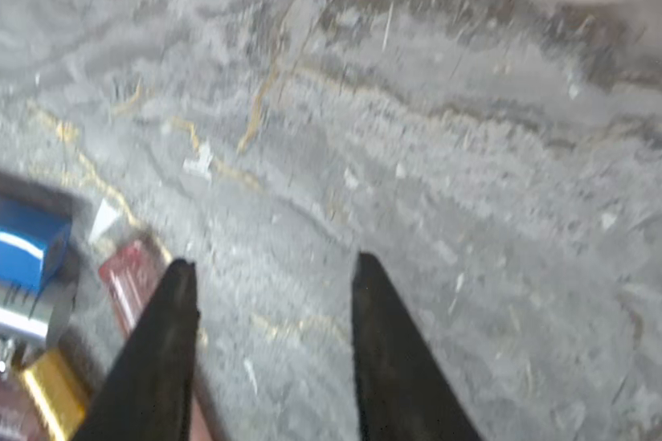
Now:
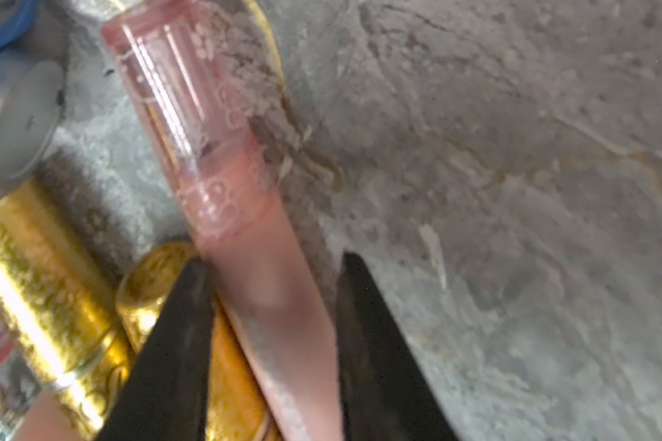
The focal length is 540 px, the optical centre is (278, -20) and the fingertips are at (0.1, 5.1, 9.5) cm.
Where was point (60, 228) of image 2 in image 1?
[69, 370]
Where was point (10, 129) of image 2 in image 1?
[55, 320]
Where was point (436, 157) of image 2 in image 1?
[248, 324]
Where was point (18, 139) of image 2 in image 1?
[57, 324]
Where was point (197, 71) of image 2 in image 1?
[140, 290]
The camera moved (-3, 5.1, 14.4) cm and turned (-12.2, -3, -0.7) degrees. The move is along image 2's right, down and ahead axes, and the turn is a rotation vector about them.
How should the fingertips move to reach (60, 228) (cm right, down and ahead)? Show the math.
In image 1: (69, 370)
Lens distortion: small
Without the rotation = (69, 370) rotated by (12.2, 3, 0.7) degrees = (119, 210)
Disparity in x = 119 − 60 = 59 px
Pixels from centre = 119 − 278 = -159 px
Depth = (focal length × move right − pixels from centre × move ahead) / disparity = (540 × (-3) − (-159) × 14.4) / 59 = (-1620 − (-2289.6)) / 59 = 669.6 / 59 = 11.3 cm
Right of the camera ≈ -4.6 cm
Down from the camera ≈ 4.9 cm
Offset = (right, down, depth) − fingertips = (-4.6, 4.9, 11.3) − (0.1, 5.1, 9.5) = (-4.7, -0.2, 1.8) cm
Between the fingers? no
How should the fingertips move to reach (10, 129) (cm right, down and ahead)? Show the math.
In image 1: (55, 320)
Lens distortion: small
Without the rotation = (55, 320) rotated by (12.2, 3, 0.7) degrees = (104, 170)
Disparity in x = 104 − 10 = 94 px
Pixels from centre = 104 − 278 = -174 px
Depth = (focal length × move right − pixels from centre × move ahead) / disparity = (540 × (-3) − (-174) × 14.4) / 94 = (-1620 − (-2505.6)) / 94 = 885.6 / 94 = 9.4 cm
Right of the camera ≈ -4.7 cm
Down from the camera ≈ 2.4 cm
Offset = (right, down, depth) − fingertips = (-4.7, 2.4, 9.4) − (0.1, 5.1, 9.5) = (-4.8, -2.7, -0.1) cm
Between the fingers? no
